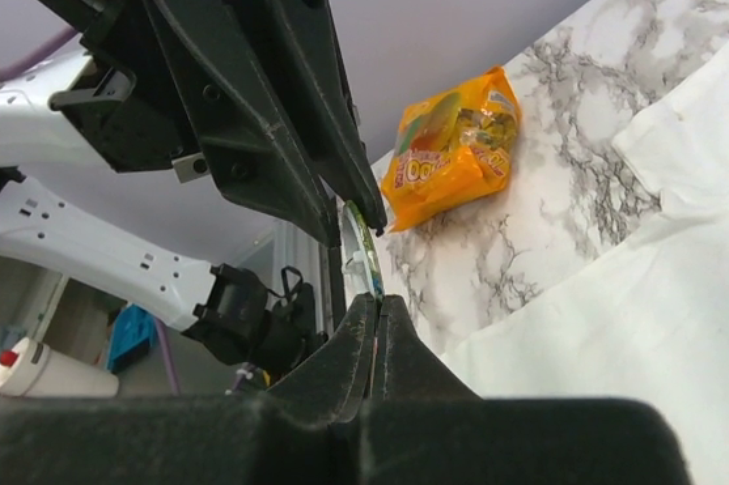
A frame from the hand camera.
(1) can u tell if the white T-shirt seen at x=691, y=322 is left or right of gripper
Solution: Right
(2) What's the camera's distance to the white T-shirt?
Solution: About 35.7 cm
